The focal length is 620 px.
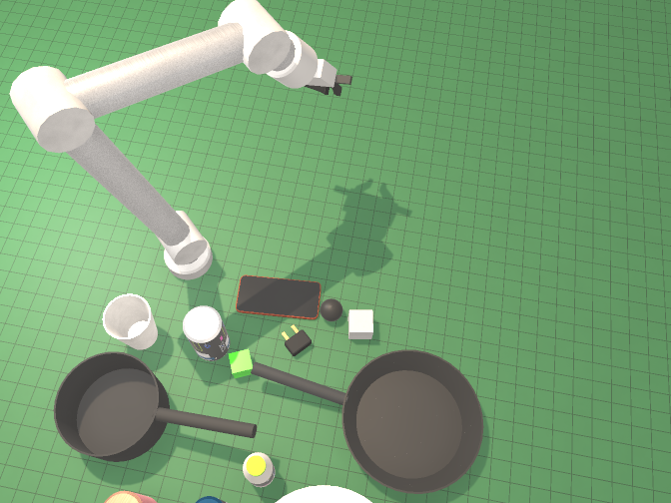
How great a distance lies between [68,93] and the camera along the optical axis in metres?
0.702

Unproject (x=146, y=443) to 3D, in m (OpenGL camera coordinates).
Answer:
(-0.315, -0.320, -1.022)

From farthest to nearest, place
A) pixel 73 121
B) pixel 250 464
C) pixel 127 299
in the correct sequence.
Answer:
1. pixel 127 299
2. pixel 250 464
3. pixel 73 121

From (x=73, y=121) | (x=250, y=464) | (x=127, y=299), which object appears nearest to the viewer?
(x=73, y=121)

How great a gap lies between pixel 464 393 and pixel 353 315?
0.776ft

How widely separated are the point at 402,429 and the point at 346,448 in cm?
10.3

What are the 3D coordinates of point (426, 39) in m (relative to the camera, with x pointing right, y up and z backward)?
(0.216, 0.503, -1.478)

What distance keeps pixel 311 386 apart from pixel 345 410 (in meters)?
0.073

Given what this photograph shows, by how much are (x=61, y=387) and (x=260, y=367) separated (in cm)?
32.8

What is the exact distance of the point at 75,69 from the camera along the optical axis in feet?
4.631

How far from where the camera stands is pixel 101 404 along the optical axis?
1.088 metres

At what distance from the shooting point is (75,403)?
107.0 cm

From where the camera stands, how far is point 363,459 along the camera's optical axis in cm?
104.3

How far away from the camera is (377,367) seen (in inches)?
43.66

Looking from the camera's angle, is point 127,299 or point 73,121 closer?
point 73,121

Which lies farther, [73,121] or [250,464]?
[250,464]

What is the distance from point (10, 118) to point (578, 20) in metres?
1.342

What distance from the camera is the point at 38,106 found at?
683mm

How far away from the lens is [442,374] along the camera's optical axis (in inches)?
43.85

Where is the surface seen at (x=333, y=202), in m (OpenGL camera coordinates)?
(-0.005, 0.102, -1.282)

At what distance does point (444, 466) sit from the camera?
1.063 meters

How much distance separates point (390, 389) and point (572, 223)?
51.6 centimetres

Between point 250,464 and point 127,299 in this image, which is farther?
point 127,299
